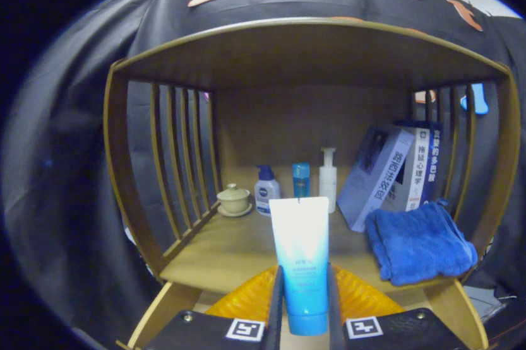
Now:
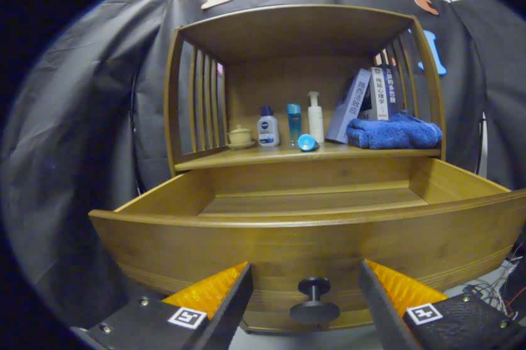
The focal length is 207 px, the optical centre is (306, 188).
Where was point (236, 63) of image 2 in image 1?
[226, 89]
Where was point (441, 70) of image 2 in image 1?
[481, 109]
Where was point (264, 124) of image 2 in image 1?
[262, 191]
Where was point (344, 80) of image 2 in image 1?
[370, 125]
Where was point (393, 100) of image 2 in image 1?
[431, 178]
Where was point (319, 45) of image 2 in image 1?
[344, 76]
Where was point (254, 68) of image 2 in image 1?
[251, 99]
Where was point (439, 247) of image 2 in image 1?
out of view
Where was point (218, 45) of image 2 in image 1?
[191, 76]
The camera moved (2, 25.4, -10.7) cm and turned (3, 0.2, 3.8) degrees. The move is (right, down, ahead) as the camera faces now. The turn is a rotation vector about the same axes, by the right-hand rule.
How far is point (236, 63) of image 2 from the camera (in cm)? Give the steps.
In image 1: (226, 89)
Lens distortion: too large to triangulate
Estimated depth ~ 58.1 cm
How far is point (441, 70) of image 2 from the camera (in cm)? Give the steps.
In image 1: (481, 109)
Lens distortion: too large to triangulate
Estimated depth ~ 61.9 cm
